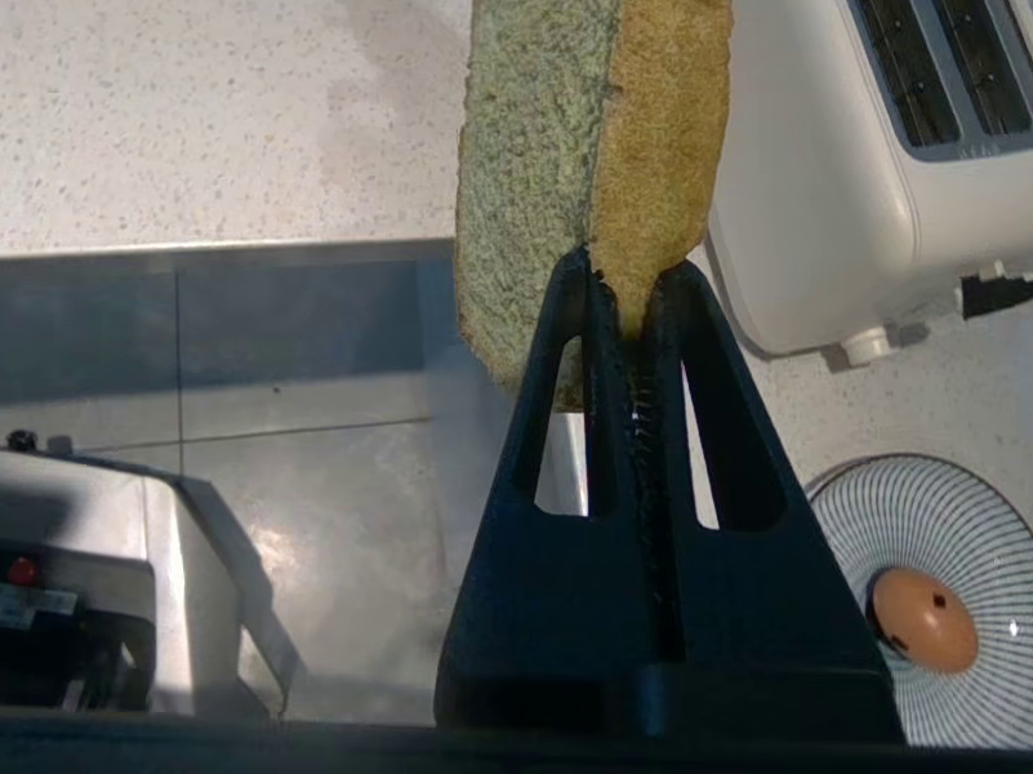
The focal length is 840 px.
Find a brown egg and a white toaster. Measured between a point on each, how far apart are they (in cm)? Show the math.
Brown egg: at (921, 619), depth: about 42.7 cm
White toaster: at (914, 90), depth: about 36.2 cm
Difference across the image: about 25.8 cm
Depth difference = 42.7 - 36.2 = 6.5 cm
Total distance = sqrt(difference across the image^2 + depth difference^2) = sqrt(25.8^2 + 6.5^2) = 26.6 cm
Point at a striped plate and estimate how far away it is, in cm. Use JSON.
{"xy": [992, 568], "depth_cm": 47.7}
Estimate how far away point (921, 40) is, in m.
0.366
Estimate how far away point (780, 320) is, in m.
0.441
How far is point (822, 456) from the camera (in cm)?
48.6
